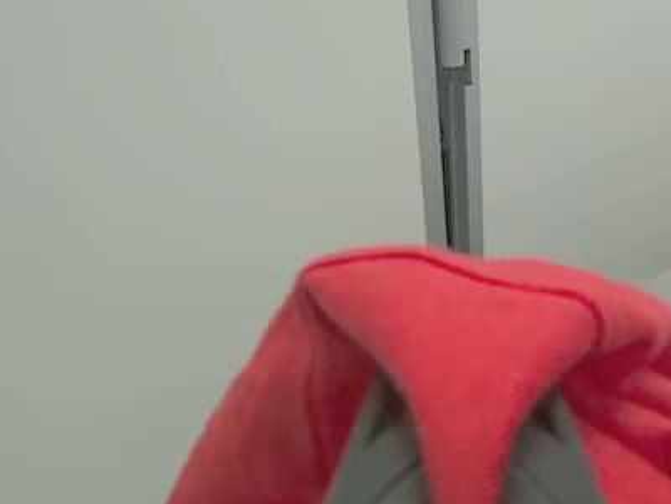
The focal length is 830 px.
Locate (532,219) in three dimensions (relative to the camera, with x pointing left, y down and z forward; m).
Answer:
(-0.212, -0.036, 0.864)

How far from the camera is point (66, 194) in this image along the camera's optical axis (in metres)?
0.61

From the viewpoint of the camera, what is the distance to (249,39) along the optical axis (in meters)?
0.65

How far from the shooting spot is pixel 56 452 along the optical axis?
66.5 cm

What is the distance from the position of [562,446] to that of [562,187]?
83.4 cm

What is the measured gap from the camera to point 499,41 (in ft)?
2.52

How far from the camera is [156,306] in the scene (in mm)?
674

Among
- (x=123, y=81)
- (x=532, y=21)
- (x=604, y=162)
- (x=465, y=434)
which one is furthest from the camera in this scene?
(x=604, y=162)

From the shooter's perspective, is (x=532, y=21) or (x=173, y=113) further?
(x=532, y=21)

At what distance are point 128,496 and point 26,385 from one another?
0.14 m

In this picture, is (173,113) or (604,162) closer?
(173,113)

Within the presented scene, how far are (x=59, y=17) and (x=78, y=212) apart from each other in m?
0.13

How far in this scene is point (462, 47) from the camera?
751 mm

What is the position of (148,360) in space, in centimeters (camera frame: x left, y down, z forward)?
(14.4, 8.5, 68.2)

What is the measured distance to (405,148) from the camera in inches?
29.64

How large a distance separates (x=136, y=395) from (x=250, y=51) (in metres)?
0.29

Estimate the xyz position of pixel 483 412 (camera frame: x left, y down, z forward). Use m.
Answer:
(-0.014, 0.015, 0.074)

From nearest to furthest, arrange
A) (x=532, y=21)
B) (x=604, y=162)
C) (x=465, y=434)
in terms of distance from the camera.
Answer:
(x=465, y=434) < (x=532, y=21) < (x=604, y=162)

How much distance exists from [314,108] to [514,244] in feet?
0.94

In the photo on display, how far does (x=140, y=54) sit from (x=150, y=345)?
0.22 m

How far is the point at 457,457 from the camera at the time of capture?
0.235 ft

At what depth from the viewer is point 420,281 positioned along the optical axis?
9.1 centimetres
